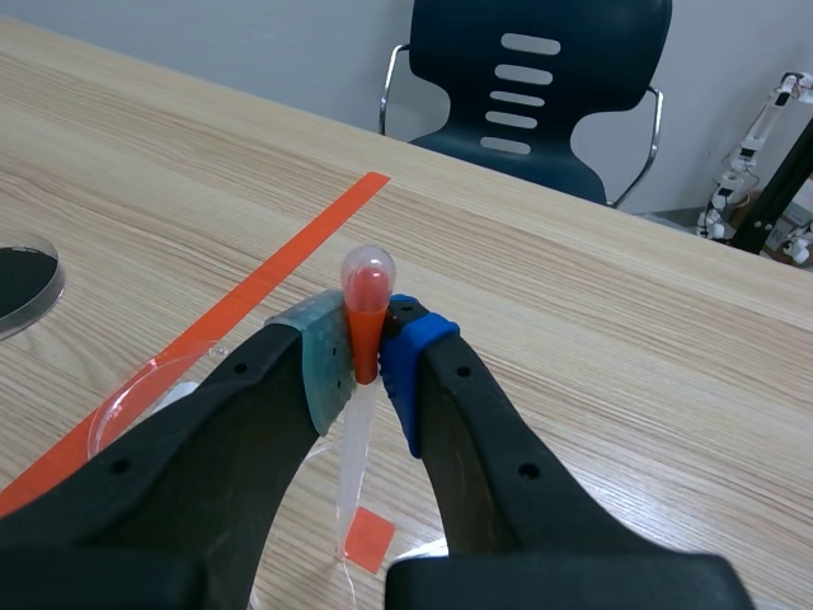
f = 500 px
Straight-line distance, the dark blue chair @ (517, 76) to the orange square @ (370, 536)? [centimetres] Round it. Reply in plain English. About 96 centimetres apart.
